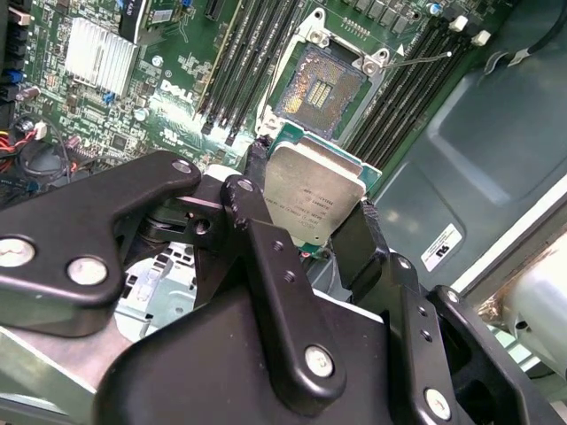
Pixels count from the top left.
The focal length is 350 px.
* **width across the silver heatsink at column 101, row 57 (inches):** 1.8
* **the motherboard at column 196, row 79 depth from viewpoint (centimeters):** 27.1
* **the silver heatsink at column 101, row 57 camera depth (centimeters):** 25.6
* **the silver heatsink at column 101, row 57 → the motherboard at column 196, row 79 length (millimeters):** 69
